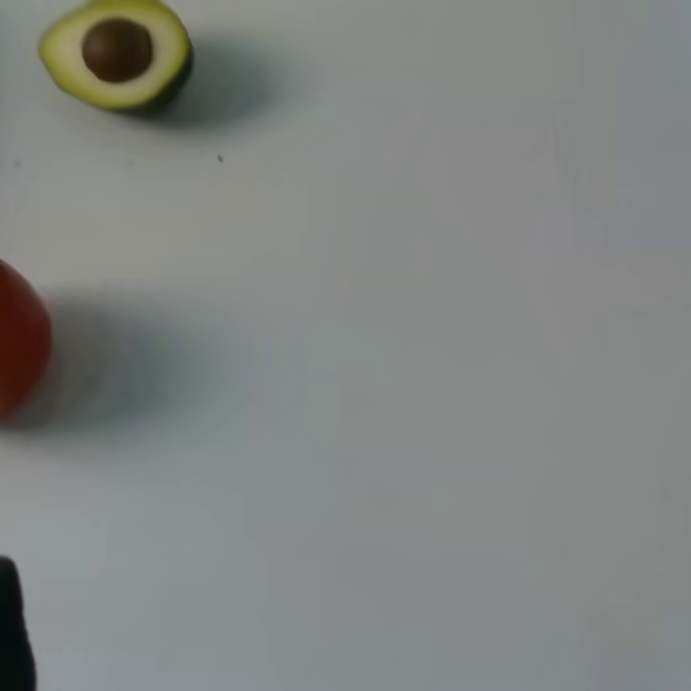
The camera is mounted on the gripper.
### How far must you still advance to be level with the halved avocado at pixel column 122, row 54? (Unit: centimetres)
39.1 centimetres in the pointing direction.

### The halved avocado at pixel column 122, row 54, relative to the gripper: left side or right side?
Confirmed: left.

